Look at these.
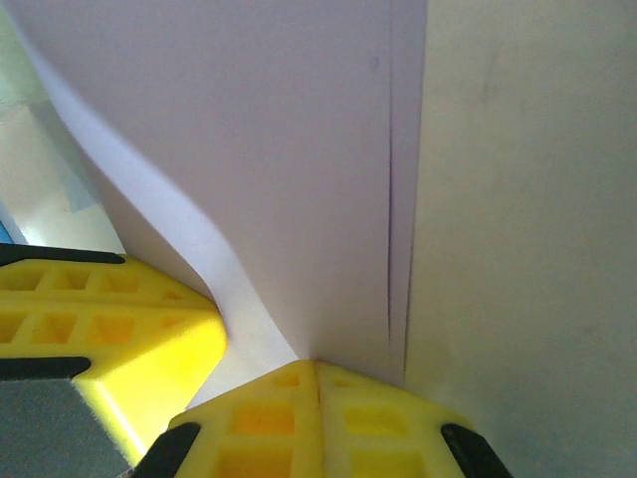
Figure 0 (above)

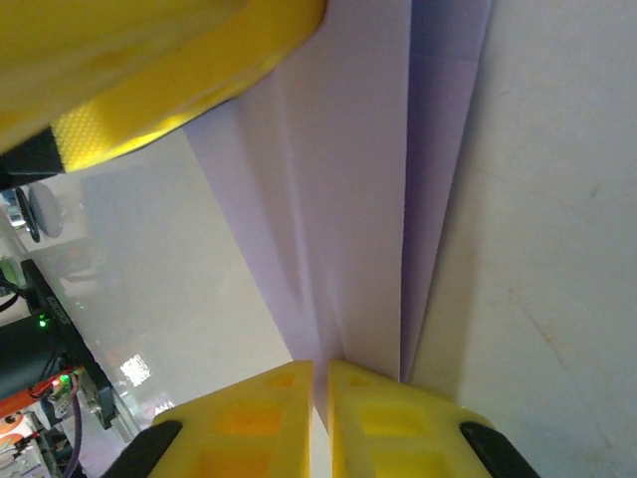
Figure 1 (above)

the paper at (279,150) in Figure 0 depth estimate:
6.7 cm
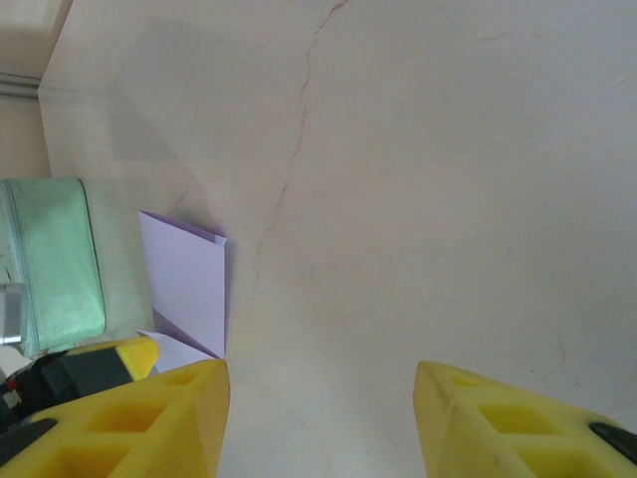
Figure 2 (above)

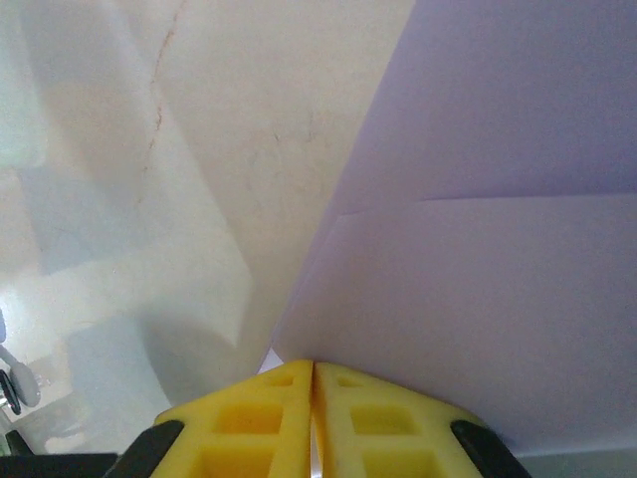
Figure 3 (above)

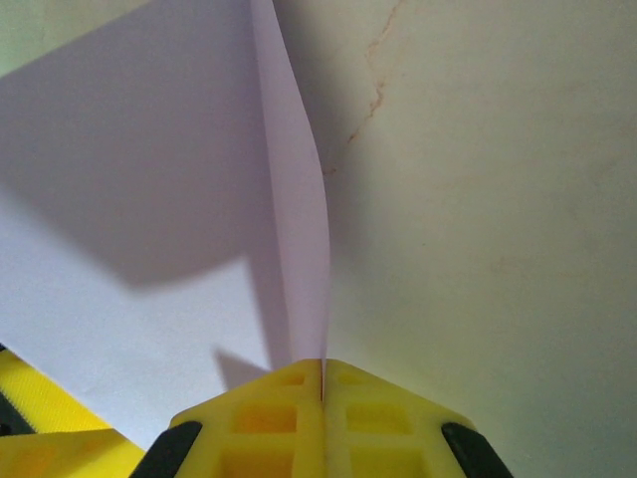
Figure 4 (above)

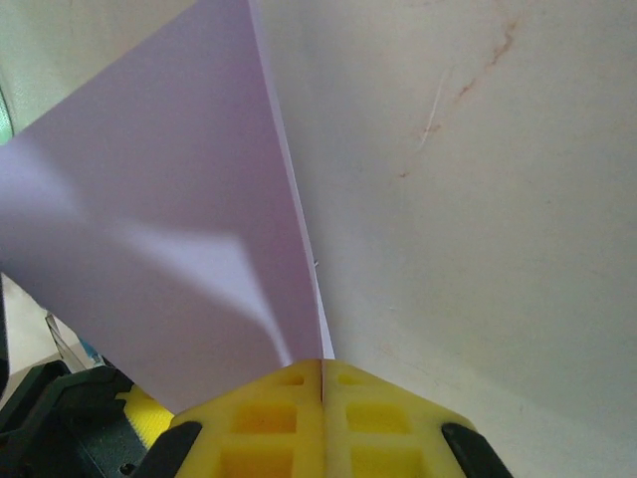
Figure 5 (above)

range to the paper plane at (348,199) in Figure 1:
7.6 cm
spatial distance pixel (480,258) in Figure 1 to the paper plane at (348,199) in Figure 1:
2.7 cm
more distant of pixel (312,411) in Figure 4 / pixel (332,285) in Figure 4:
pixel (332,285) in Figure 4
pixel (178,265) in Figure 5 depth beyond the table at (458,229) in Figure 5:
4.2 cm
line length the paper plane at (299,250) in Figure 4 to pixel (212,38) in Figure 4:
6.3 cm
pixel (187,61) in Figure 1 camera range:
6.1 cm
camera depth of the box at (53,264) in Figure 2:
48.7 cm
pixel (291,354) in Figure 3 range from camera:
9.2 cm
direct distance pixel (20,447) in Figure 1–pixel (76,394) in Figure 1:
315.5 cm
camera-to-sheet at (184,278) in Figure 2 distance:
33.6 cm
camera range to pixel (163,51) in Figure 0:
7.4 cm
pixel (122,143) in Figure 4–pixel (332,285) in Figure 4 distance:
10.9 cm
